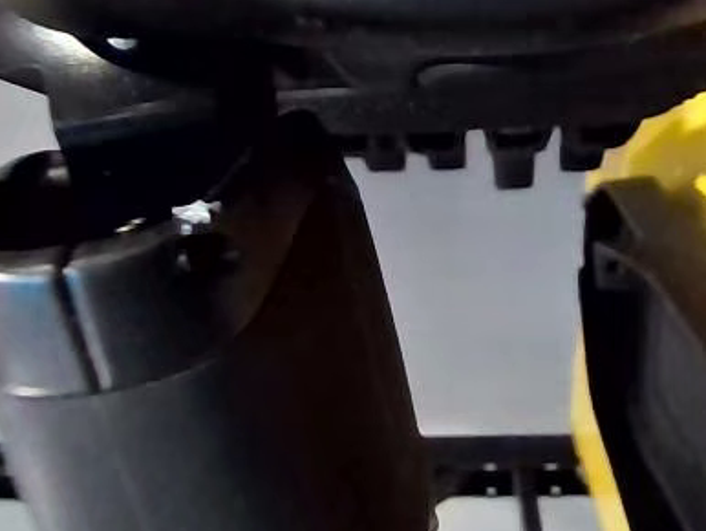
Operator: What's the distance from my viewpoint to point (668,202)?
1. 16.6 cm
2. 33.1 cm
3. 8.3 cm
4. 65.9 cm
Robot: 1
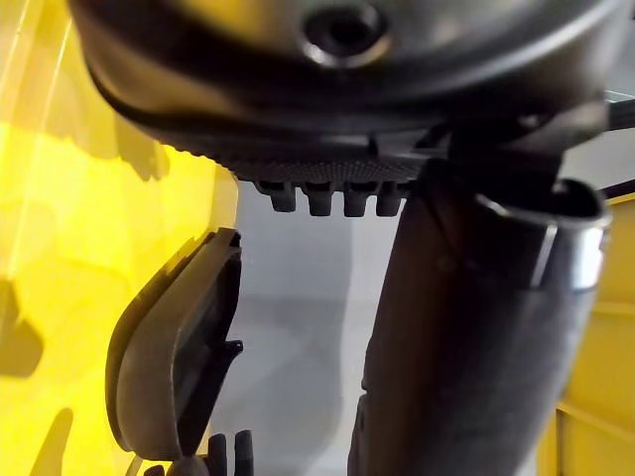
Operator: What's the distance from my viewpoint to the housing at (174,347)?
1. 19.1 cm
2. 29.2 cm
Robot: 1
